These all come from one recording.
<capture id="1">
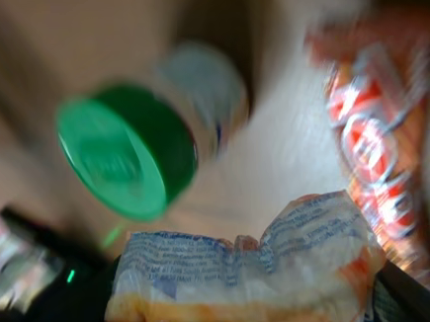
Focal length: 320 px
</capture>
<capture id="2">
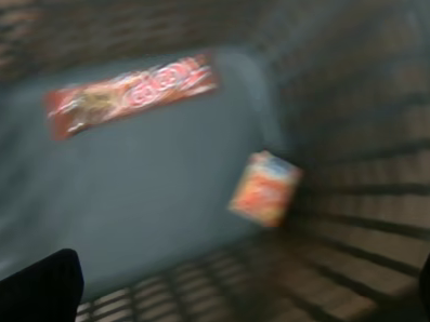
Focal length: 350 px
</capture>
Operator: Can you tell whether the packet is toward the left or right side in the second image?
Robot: left
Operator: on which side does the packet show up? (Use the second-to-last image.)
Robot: right
